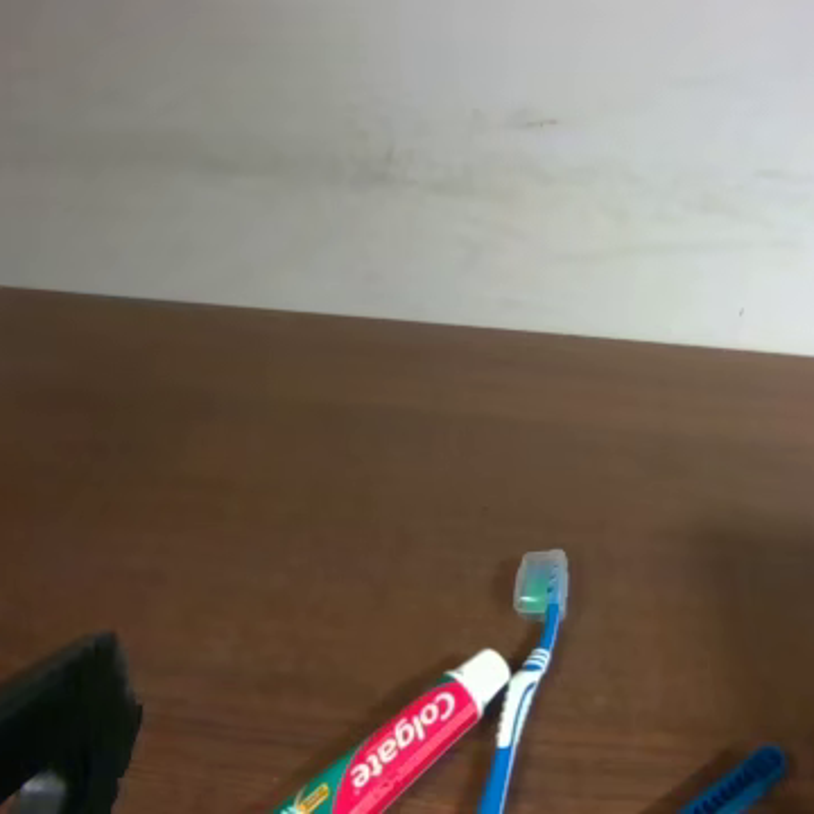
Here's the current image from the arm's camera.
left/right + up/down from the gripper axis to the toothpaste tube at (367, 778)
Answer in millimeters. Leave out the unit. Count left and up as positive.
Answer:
(42, -149)
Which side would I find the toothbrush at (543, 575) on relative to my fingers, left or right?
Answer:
right
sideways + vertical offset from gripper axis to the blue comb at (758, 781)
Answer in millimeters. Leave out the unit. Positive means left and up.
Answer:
(-97, -167)
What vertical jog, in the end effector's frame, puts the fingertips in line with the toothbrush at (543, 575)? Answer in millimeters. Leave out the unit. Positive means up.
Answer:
-152
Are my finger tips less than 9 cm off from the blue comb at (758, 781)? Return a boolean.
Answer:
False
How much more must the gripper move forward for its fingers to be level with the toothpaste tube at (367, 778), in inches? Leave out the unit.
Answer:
3.8
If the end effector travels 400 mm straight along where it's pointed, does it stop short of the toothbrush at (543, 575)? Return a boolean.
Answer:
False
